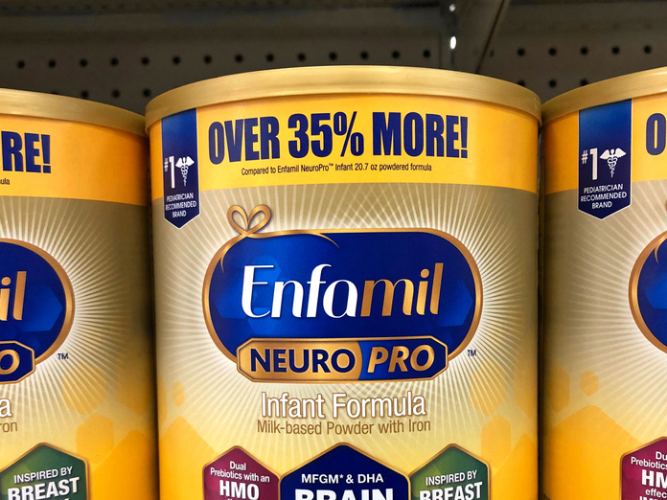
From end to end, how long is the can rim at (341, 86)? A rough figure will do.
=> Around 5 in long.
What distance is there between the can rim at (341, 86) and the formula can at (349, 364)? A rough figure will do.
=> About 3 in, straight-line.
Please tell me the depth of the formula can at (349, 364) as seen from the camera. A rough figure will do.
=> 12 in.
